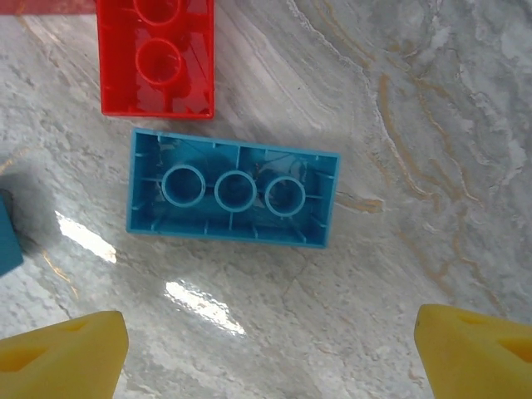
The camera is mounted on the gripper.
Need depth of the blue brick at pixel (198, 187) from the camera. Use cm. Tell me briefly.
I'd say 10.9 centimeters.
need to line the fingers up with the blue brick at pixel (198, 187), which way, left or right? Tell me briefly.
Confirmed: left.
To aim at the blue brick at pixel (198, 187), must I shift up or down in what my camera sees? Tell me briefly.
The gripper should go up.
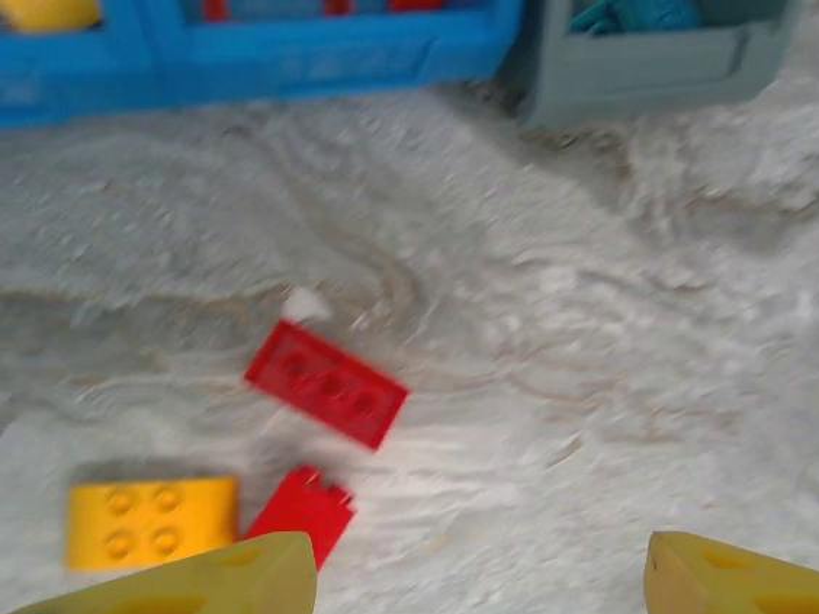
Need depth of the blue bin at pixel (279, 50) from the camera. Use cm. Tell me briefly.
I'd say 22.6 centimeters.
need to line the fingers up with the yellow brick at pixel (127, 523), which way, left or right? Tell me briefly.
Confirmed: left.
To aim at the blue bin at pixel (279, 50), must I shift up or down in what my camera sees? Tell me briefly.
The gripper should go up.
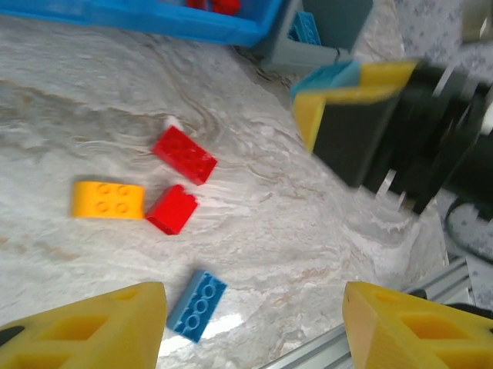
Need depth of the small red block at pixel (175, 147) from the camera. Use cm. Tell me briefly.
I'd say 31.0 centimeters.
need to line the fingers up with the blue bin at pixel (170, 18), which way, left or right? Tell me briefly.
Confirmed: left.
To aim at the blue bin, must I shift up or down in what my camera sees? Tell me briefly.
The gripper should go up.
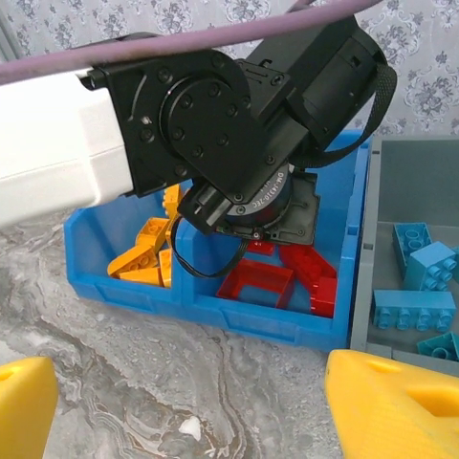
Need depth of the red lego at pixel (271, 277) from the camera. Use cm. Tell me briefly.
I'd say 40.5 centimeters.
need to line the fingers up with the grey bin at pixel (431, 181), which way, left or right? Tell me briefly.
Confirmed: right.
